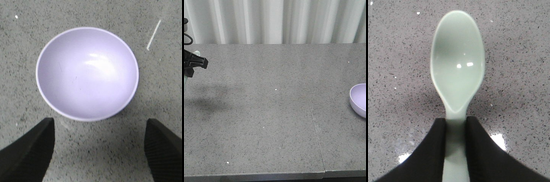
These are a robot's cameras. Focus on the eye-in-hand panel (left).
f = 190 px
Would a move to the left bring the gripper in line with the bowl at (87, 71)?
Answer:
yes
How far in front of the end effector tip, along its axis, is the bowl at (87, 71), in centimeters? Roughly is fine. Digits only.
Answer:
18
